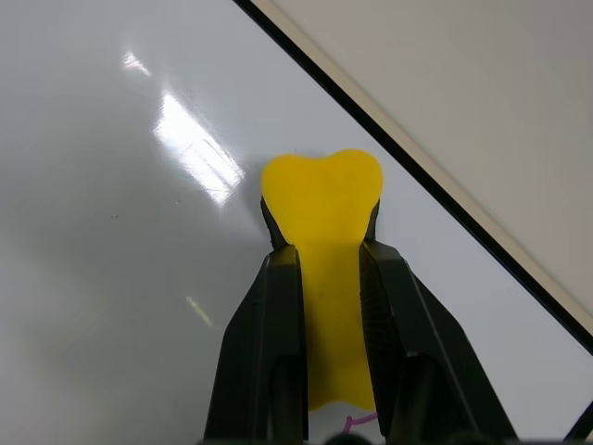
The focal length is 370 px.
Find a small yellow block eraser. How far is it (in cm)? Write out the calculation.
Pixel: (320, 199)
Endpoints: (322, 158), (322, 405)
Span in pixels = 405 - 158 = 247 px
Physical span ≈ 6.4 cm
Depth = focal length * physical span / span in pixels = 370 * 6.4 / 247 = 9.6 cm
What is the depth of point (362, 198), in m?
0.102
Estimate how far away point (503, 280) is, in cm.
11.7
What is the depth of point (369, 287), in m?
0.082
